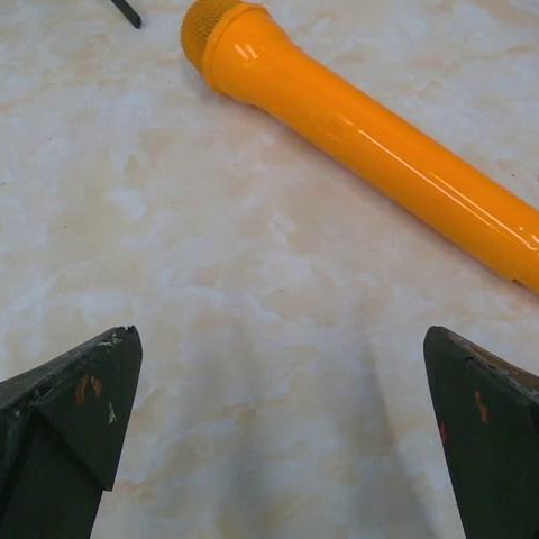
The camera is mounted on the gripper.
Operator: How deep is the orange microphone @ (244,55) relative to the fingertips, in the gripper's pointing direction? No need to be exact. Use a full sentence.
Robot: Moving straight along its axis, the tool tip reaches the level of the orange microphone @ (244,55) after 16 centimetres.
Operator: Left/right offset of the orange microphone @ (244,55) with respect to the end effector? No need to be exact. Use a full sentence.
Robot: Relative to the jaws, the side-to-side position of the orange microphone @ (244,55) is 2 centimetres left.
